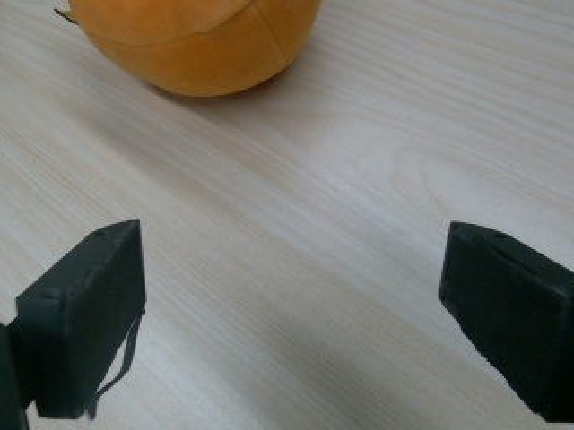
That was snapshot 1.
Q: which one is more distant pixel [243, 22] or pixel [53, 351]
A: pixel [243, 22]
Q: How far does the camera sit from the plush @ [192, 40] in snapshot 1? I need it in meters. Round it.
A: 0.15 m
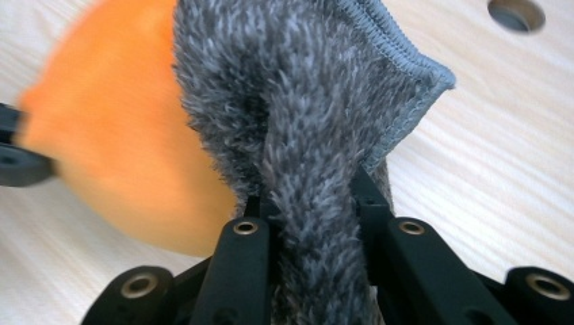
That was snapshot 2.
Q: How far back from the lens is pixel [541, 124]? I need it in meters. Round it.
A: 0.22 m
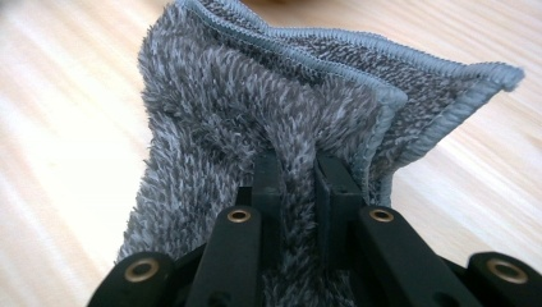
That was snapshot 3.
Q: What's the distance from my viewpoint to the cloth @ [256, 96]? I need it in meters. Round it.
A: 0.11 m
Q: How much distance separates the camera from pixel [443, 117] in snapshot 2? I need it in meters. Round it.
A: 0.22 m
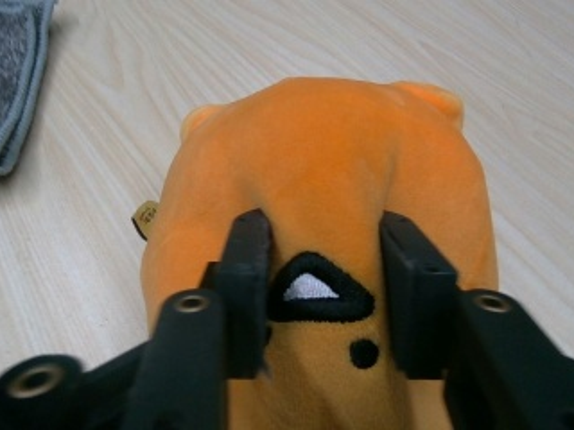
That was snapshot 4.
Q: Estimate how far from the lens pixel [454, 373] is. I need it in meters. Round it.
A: 0.07 m
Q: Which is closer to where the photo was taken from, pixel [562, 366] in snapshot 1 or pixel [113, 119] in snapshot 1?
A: pixel [562, 366] in snapshot 1
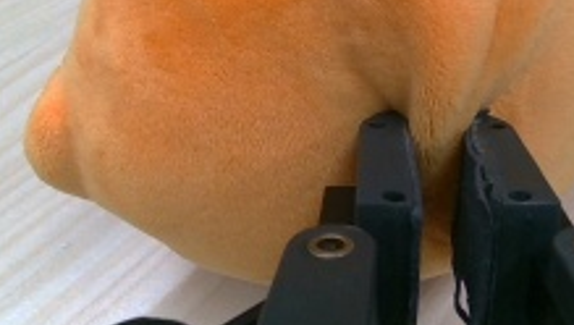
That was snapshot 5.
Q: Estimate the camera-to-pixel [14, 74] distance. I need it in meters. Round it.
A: 0.23 m
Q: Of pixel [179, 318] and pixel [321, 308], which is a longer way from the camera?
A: pixel [179, 318]
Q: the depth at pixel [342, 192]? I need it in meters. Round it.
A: 0.09 m
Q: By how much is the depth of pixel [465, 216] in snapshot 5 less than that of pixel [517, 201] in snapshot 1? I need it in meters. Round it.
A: 0.09 m
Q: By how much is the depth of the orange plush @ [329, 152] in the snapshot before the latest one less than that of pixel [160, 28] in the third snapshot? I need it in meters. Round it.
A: 0.04 m
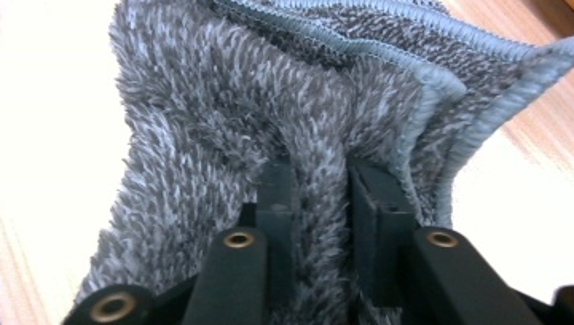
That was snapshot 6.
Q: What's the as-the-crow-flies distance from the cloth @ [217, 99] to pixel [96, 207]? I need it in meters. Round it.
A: 0.06 m
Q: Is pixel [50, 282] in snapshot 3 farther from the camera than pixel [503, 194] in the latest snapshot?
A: yes
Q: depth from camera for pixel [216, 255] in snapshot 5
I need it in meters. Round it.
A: 0.12 m
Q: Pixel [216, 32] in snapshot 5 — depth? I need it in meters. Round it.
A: 0.12 m
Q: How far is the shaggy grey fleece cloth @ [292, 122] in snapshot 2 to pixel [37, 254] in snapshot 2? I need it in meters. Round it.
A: 0.18 m
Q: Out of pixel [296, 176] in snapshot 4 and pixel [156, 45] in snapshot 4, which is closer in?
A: pixel [296, 176] in snapshot 4
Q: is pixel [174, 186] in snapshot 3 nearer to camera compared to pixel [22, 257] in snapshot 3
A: yes
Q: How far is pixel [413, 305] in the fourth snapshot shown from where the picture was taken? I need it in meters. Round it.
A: 0.07 m
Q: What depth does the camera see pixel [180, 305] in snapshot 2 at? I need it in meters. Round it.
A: 0.06 m
